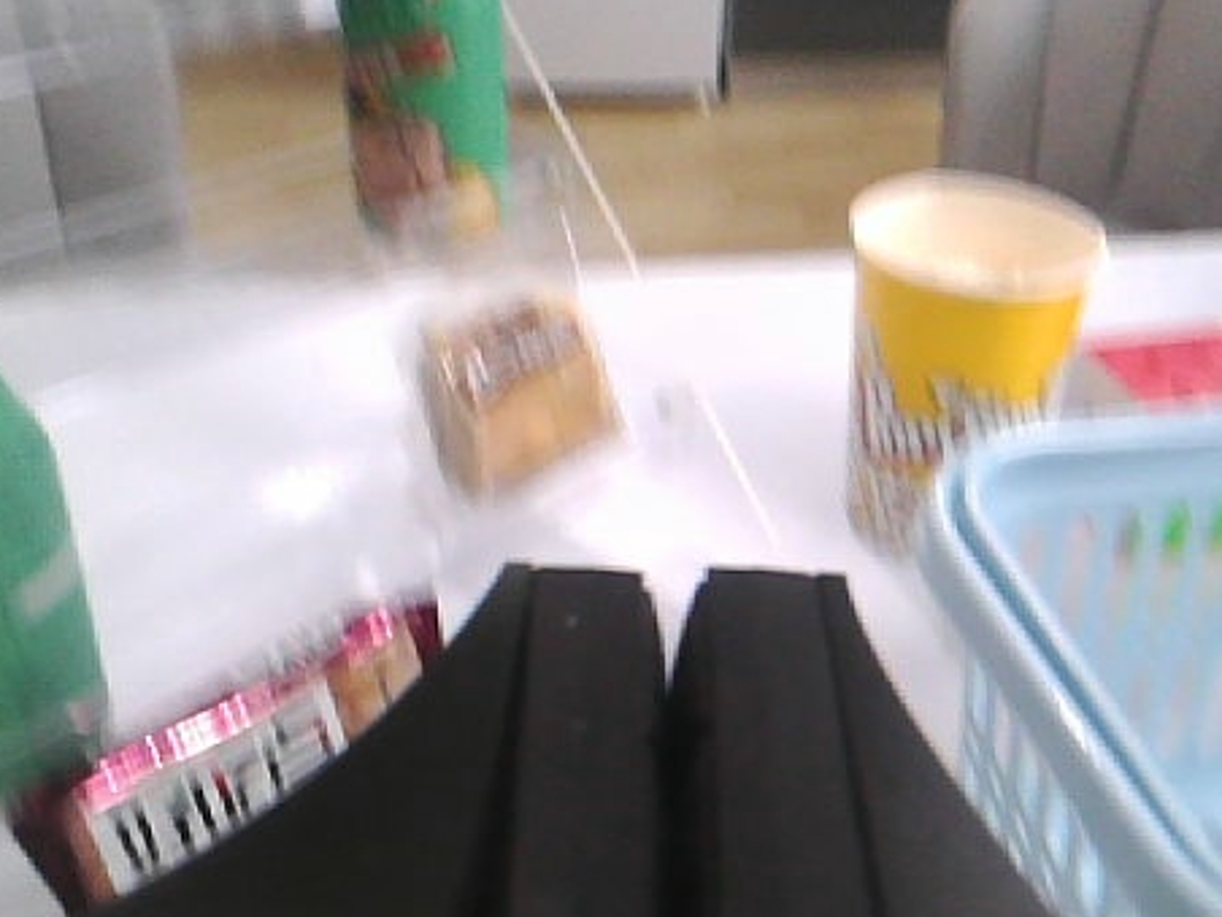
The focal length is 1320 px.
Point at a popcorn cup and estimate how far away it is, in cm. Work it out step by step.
Pixel: (993, 353)
Endpoints: (856, 360), (1065, 362)
Span in the image = √((1065 - 856)² + (362 - 360)²) = 209 px
Actual span ≈ 9.7 cm
Depth = focal length · actual span / span in the image = 1320 · 9.7 / 209 = 61.3 cm
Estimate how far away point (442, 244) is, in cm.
55.0
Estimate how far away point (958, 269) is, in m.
0.672
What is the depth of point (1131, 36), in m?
1.739
